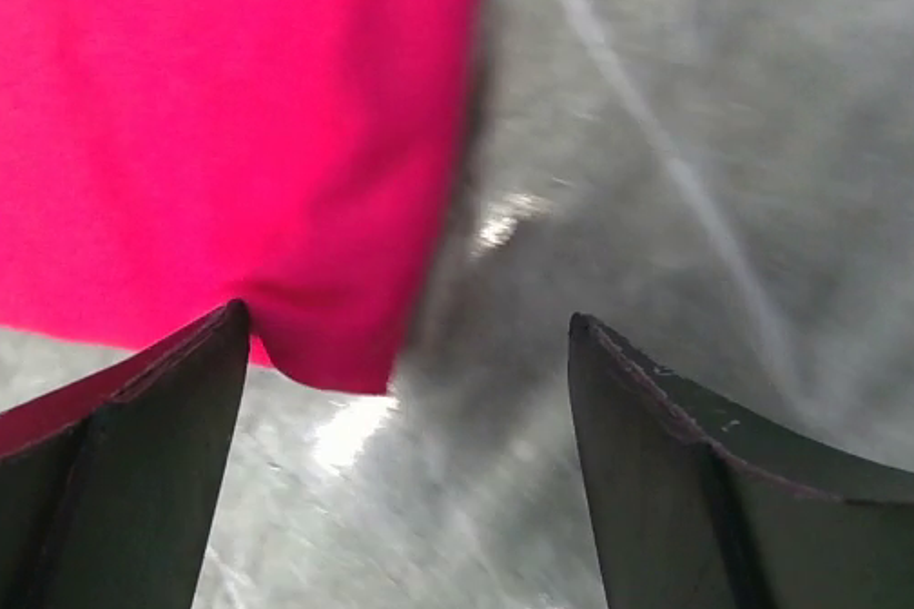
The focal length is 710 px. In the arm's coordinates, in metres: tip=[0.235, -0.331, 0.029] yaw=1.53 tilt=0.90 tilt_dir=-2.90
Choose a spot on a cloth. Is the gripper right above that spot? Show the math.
Cloth: pixel (165, 33)
Where the gripper would land: (433, 316)
Offset right in the picture ≈ -0.063 m
Offset up in the picture ≈ 0.066 m
Picture right, in the arm's axes = (cos(yaw), sin(yaw)) = (cos(1.53), sin(1.53)) = (0.041, 0.999)
Picture up, in the arm's axes = (-sin(yaw), cos(yaw)) = (-0.999, 0.041)
Move = offset right × picture right + offset up × picture up = -0.063 × (0.041, 0.999) + 0.066 × (-0.999, 0.041) = (-0.069, -0.060) m
New position = tip + move = (0.235, -0.331) + (-0.069, -0.060) = (0.166, -0.391) m
Distance to move = √((-0.069)² + (-0.060)²) = 0.091 m
Lined up (within 0.02 m)? 0.091 ≥ 0.02, so no
